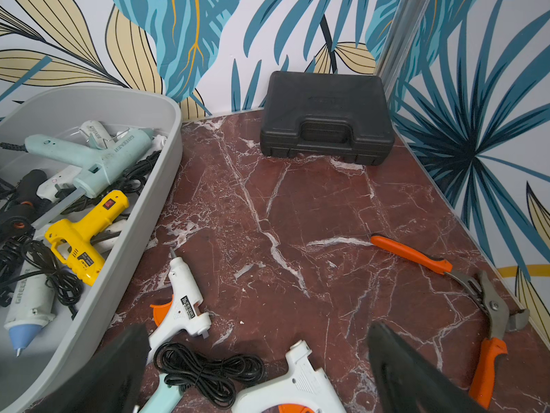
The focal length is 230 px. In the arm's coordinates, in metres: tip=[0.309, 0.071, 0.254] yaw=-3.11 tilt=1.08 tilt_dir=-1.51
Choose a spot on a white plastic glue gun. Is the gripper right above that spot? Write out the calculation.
White plastic glue gun: pixel (292, 385)
Going straight down, the gripper lands at: (266, 365)
Error right in the image ≈ 0.029 m
Error up in the image ≈ -0.019 m
Image right, in the arm's axes = (cos(yaw), sin(yaw)) = (cos(-3.11), sin(-3.11)) = (-1.000, -0.032)
Image up, in the arm's axes = (-sin(yaw), cos(yaw)) = (0.032, -1.000)
Move = error right × image right + error up × image up = 0.029 × (-1.000, -0.032) + (-0.019) × (0.032, -1.000) = (-0.030, 0.018) m
Goal = tip + move = (0.309, 0.071) + (-0.030, 0.018) = (0.279, 0.089) m
Length of the move = √((-0.030)² + 0.018²) = 0.035 m
Lined up (within 0.02 m)? 0.035 ≥ 0.02, so no
